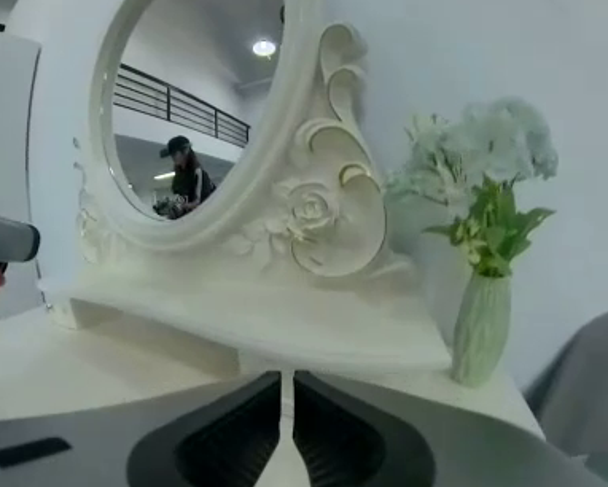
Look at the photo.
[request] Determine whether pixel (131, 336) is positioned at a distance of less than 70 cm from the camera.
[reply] Yes.
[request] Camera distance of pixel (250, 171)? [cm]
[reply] The depth is 28.6 cm.
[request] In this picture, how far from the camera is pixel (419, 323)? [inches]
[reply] It's 7.8 in away.
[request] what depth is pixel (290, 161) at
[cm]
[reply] Approximately 28.0 cm.
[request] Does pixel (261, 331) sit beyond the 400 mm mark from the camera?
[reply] No.
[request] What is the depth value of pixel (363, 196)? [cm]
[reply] 26.2 cm, roughly.
